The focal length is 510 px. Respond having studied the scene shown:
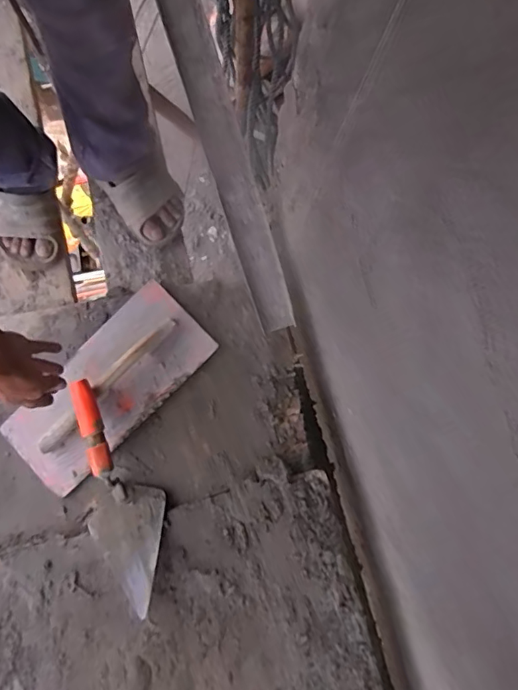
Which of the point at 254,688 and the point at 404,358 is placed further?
the point at 254,688

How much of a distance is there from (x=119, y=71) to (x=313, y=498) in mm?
670

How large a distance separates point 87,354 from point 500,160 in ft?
2.203

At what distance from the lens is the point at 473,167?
333 mm

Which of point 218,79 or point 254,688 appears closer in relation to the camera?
point 218,79

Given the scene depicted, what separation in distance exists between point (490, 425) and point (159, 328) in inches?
20.23

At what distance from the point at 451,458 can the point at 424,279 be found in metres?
0.180

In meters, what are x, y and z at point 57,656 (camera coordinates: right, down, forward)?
(-0.277, 0.414, 0.766)

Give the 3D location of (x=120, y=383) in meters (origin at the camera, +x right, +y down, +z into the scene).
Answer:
(-0.220, 0.056, 0.823)

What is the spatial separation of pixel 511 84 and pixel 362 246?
11.89 inches

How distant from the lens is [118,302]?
84.2cm

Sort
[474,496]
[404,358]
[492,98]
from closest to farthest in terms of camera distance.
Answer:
[492,98] → [474,496] → [404,358]

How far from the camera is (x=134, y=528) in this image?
0.787m

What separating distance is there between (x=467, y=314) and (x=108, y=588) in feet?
2.105

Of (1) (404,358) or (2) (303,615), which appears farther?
(2) (303,615)

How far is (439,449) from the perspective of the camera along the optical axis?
538 mm

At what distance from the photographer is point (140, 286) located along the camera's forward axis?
85.9 centimetres

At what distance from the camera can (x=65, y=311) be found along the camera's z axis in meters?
0.848

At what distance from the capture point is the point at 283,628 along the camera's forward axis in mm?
800

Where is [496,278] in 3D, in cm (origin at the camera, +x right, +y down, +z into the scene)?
(16.1, -4.8, 35.1)

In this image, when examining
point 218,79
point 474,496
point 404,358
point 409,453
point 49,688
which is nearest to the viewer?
point 218,79

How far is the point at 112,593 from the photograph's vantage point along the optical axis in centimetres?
77.9

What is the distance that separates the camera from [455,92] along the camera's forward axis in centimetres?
32.1
